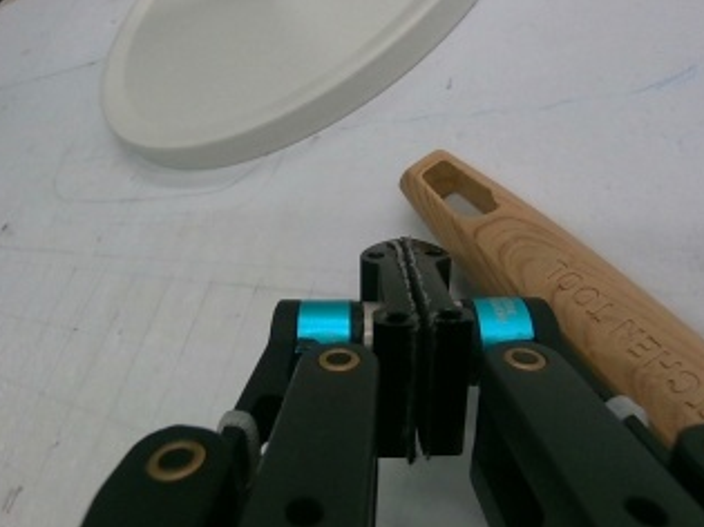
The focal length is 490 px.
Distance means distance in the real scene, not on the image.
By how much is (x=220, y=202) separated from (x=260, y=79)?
4.6 centimetres

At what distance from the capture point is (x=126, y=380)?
15.2cm

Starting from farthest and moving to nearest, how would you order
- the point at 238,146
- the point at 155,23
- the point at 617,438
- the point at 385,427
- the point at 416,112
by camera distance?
the point at 155,23
the point at 238,146
the point at 416,112
the point at 385,427
the point at 617,438

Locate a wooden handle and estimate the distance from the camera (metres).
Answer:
[568,298], 0.079 metres

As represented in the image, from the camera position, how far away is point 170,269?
167 millimetres

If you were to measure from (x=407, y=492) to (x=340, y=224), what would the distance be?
73mm

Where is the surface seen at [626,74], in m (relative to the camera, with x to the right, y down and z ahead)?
(0.069, -0.048, 0.121)

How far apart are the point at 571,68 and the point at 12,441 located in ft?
0.690

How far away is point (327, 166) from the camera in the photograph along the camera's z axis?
155 millimetres

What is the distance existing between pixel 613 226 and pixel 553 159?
2.4 centimetres

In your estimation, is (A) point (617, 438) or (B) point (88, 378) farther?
(B) point (88, 378)

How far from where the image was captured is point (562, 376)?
0.063 m

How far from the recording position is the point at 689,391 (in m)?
0.066

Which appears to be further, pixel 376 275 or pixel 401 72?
pixel 401 72

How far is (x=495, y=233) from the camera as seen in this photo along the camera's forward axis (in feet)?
0.294

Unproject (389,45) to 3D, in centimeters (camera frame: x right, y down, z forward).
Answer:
(1.2, -6.8, 15.0)

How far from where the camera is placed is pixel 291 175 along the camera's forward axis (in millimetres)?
161

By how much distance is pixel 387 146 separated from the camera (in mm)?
147
